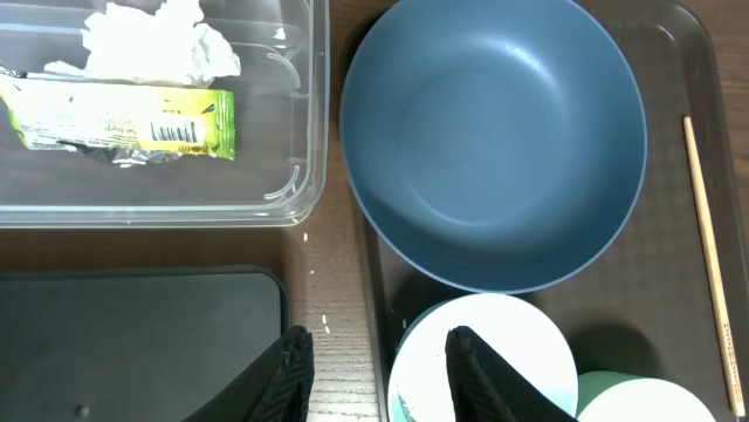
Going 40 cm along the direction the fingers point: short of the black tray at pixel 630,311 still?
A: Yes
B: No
B
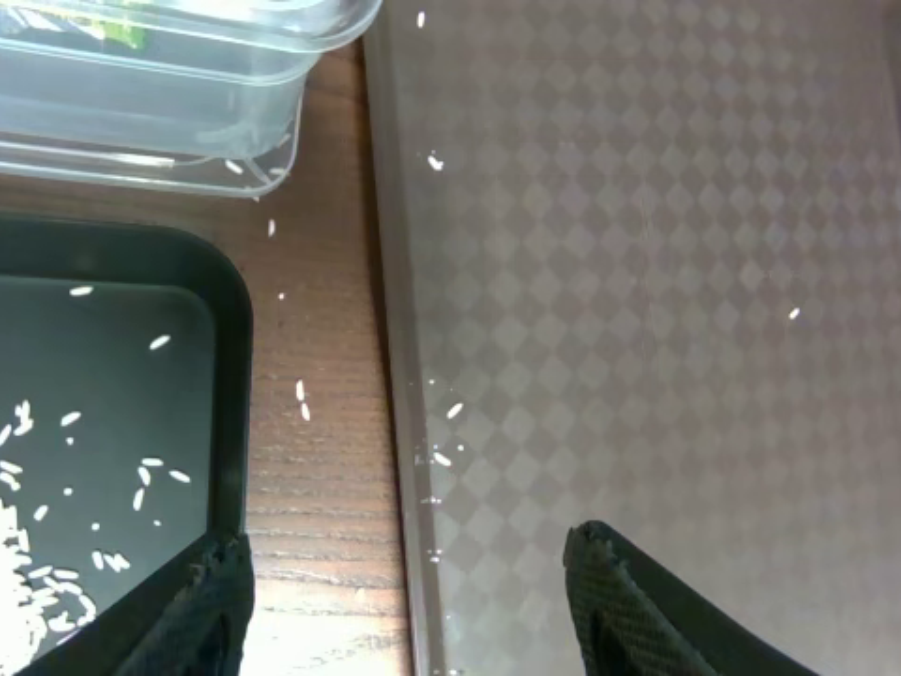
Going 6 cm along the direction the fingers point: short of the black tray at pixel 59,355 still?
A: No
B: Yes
B
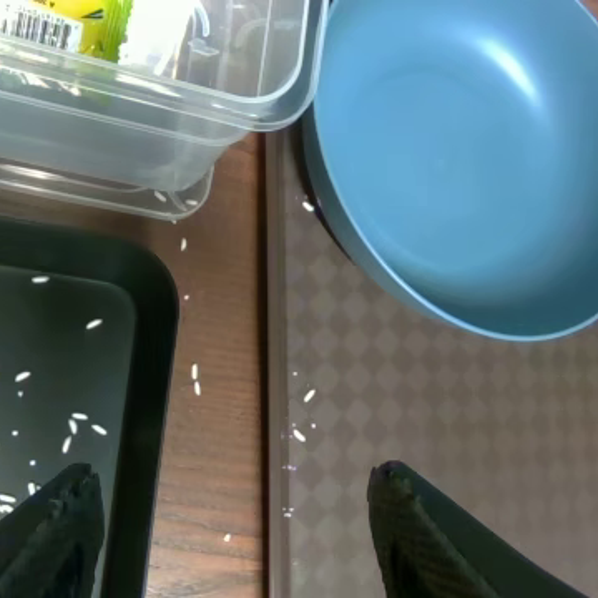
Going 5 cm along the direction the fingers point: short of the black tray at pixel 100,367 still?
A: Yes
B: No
A
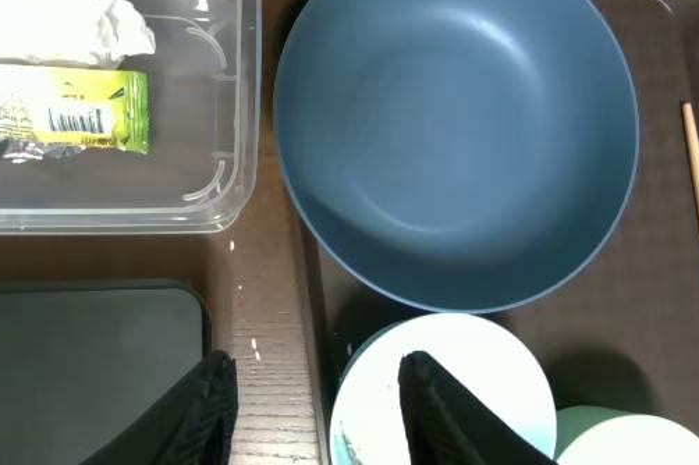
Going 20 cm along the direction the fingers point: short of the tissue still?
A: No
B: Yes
A
